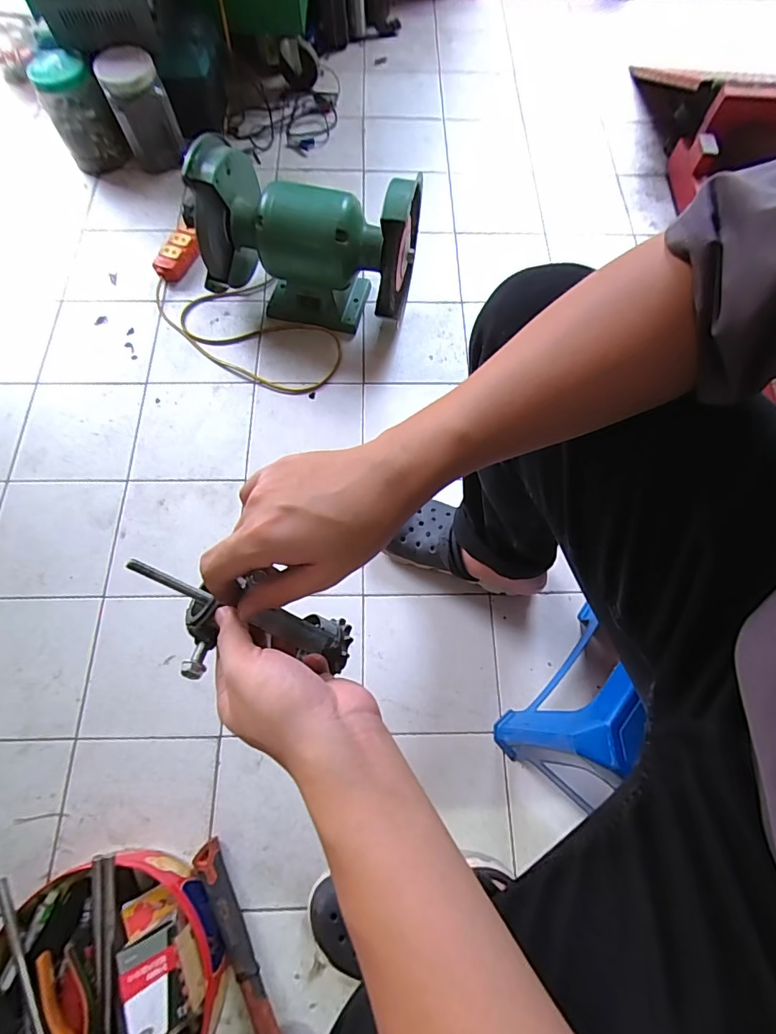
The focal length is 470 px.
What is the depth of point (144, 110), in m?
0.974
